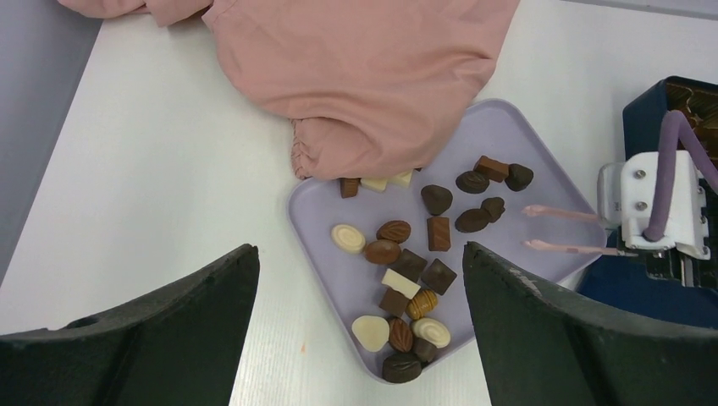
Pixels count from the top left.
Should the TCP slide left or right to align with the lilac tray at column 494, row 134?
right
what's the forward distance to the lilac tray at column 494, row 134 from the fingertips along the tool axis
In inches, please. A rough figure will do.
approx. 10 inches
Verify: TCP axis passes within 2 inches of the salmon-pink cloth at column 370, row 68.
no
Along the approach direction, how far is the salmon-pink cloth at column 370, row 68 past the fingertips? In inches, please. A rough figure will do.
approx. 12 inches
